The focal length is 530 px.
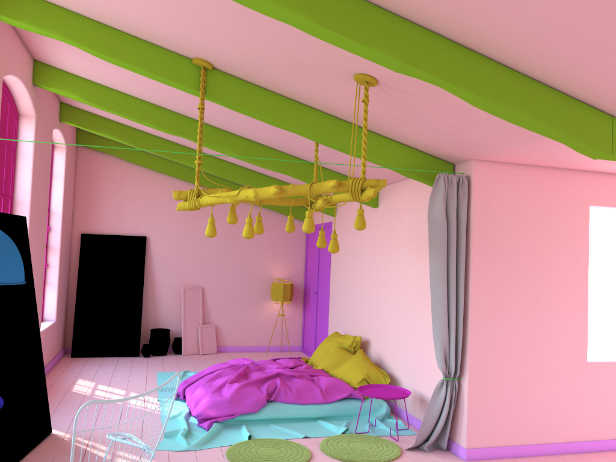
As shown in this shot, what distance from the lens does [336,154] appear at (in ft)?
21.4

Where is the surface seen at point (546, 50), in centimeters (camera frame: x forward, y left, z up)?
(313, -140, 110)

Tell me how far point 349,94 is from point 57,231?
6.25 m

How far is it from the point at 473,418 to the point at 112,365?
609cm

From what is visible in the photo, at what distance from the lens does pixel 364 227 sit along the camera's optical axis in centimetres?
430

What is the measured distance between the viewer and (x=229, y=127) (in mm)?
6733

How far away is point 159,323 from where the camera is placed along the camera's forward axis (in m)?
10.2

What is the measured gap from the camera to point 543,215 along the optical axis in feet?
18.0

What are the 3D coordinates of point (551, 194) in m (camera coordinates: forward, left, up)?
(5.51, -2.52, 0.44)

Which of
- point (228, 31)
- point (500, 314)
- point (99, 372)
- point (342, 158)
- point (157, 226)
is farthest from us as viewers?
point (157, 226)

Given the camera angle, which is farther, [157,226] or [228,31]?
[157,226]

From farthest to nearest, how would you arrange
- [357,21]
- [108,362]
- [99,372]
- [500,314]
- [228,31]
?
[108,362]
[99,372]
[500,314]
[228,31]
[357,21]

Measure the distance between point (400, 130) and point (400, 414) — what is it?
349 cm

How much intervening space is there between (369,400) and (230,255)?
4.98 meters

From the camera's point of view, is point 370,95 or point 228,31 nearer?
point 228,31

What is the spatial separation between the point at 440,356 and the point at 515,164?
2077 mm

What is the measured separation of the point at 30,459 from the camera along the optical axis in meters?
4.73

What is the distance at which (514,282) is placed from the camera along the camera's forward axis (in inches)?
211

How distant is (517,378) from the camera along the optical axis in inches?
210

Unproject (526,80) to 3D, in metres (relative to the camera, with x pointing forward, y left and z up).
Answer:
(3.46, -1.42, 1.02)

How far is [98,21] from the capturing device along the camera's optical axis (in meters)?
4.66

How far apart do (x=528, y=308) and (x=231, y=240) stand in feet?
21.2

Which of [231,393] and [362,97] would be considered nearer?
[362,97]
